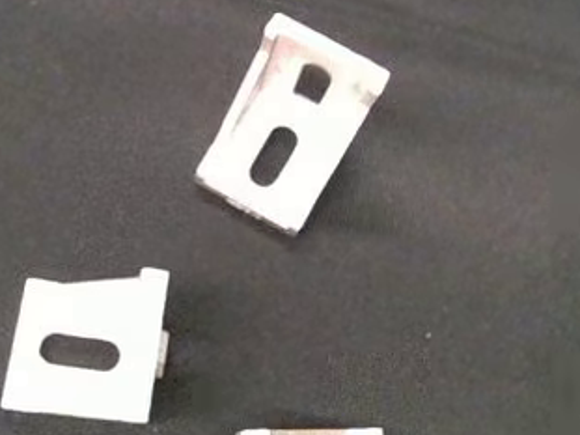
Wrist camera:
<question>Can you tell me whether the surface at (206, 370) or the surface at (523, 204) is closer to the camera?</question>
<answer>surface at (206, 370)</answer>
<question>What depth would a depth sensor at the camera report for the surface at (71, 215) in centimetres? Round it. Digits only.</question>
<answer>21</answer>
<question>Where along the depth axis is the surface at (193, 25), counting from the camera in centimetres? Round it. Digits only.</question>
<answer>24</answer>
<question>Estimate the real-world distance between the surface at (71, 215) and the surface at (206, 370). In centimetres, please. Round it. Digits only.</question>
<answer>6</answer>
